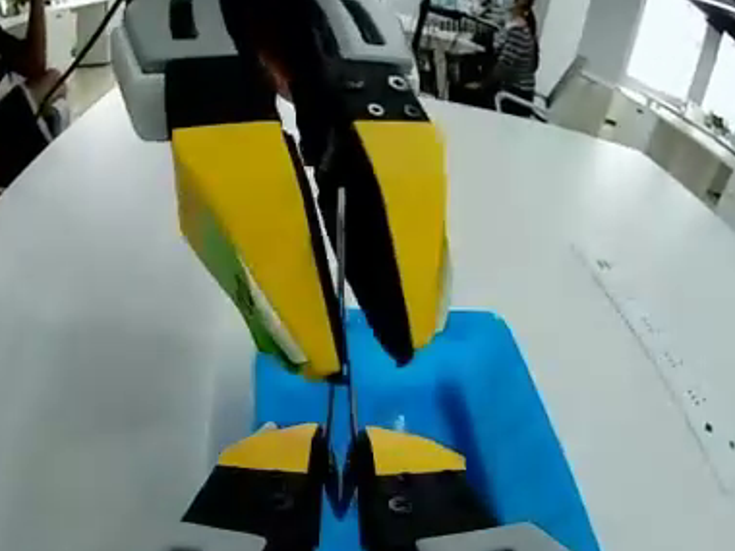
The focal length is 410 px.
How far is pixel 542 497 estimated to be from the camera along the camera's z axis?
0.478ft

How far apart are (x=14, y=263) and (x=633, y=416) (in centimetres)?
45.3

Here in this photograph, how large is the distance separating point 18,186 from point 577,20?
14.602 ft

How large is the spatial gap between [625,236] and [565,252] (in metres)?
0.14

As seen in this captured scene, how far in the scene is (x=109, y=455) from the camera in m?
0.15

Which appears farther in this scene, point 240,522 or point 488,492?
point 488,492

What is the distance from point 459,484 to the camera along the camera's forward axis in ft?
0.26

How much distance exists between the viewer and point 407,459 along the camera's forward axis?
9.3 centimetres

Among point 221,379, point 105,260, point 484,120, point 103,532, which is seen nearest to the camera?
point 103,532

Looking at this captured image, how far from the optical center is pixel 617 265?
0.38 meters

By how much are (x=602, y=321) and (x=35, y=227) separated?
47.4cm

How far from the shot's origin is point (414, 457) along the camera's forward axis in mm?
94

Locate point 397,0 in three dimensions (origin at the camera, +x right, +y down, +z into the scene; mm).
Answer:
(355, -2857, 3576)

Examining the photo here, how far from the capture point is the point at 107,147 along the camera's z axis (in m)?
0.37

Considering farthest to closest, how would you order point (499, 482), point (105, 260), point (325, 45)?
point (105, 260), point (499, 482), point (325, 45)

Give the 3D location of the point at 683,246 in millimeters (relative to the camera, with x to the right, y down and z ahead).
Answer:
(466, -31, 468)

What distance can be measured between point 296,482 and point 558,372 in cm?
22.6

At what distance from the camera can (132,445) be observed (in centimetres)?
16.0

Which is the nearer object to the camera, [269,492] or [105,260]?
[269,492]

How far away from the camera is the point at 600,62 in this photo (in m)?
3.31

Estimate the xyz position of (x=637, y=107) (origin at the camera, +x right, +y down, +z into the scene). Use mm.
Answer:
(2048, -1201, 2383)

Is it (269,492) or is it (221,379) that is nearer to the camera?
(269,492)

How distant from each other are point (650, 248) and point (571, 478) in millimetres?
420
